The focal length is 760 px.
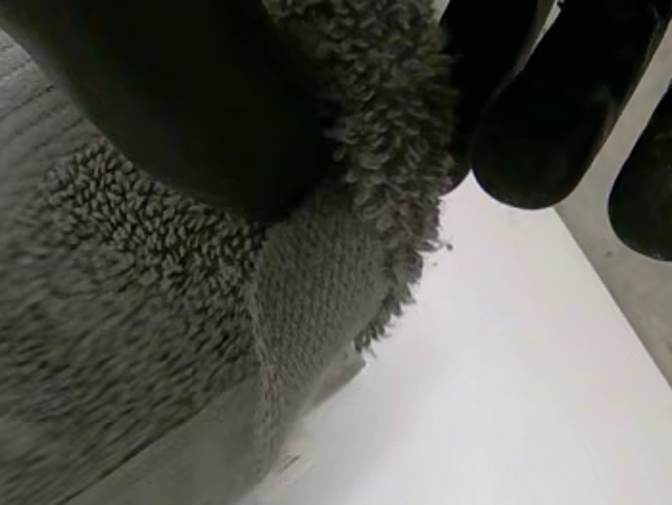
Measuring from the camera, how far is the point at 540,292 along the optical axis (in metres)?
0.550

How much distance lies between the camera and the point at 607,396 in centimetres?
53.7

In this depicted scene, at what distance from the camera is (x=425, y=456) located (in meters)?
0.385

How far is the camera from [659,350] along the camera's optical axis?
0.616m

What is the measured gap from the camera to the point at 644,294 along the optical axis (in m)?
0.614

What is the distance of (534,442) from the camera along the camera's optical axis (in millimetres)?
447

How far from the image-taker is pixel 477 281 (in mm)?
502

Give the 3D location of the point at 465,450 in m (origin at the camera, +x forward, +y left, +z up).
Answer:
(0.405, -0.071, -0.108)

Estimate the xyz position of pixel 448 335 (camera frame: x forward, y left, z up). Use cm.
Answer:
(44.6, -6.7, -4.9)

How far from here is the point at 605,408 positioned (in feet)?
1.728

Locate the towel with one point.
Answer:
(73, 308)
